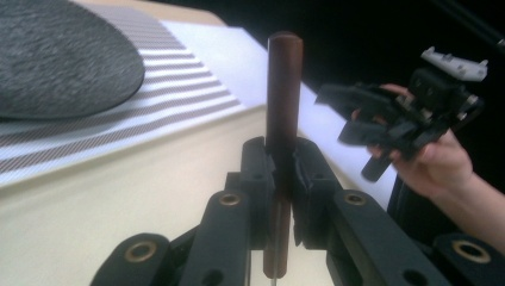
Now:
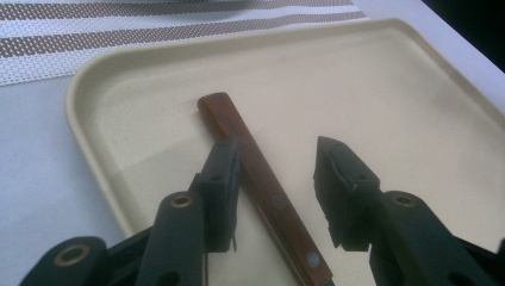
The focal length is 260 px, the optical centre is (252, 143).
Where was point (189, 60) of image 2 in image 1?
[65, 177]
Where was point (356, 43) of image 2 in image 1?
[227, 130]
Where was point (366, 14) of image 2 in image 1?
[240, 101]
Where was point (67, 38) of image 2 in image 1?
out of view
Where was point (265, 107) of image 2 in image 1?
[131, 206]
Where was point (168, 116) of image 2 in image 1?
[38, 231]
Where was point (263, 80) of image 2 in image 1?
[133, 181]
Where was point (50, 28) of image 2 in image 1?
out of view
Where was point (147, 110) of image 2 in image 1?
[17, 230]
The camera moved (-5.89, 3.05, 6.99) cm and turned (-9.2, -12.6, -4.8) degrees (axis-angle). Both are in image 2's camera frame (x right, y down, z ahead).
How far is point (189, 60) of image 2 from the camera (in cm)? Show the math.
In image 1: (65, 177)
Lens distortion: small
Corrected for the turn = (65, 177) rotated by (9.2, 12.6, 4.8) degrees = (141, 122)
Parallax in y = 122 − 60 = 62 px
Pixels from centre = 122 − 143 = -21 px
Depth = (focal length × move down − pixels from centre × move ahead) ÷ parallax = (260 × 3.05 − (-21) × 6.99) ÷ 62 = (793 − (-146.79)) ÷ 62 = 939.79 ÷ 62 = 15.2 cm
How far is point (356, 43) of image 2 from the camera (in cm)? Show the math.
In image 1: (227, 130)
Lens distortion: small
Corrected for the turn = (227, 130) rotated by (9.2, 12.6, 4.8) degrees = (288, 88)
Parallax in x = 288 − 356 = -68 px
Pixels from centre = 288 − 252 = 36 px
Depth = (focal length × move right − pixels from centre × move ahead) ÷ parallax = (260 × (-5.89) − 36 × 6.99) ÷ (-68) = (-1531.4 − 251.64) ÷ (-68) = -1783.04 ÷ (-68) = 26.2 cm
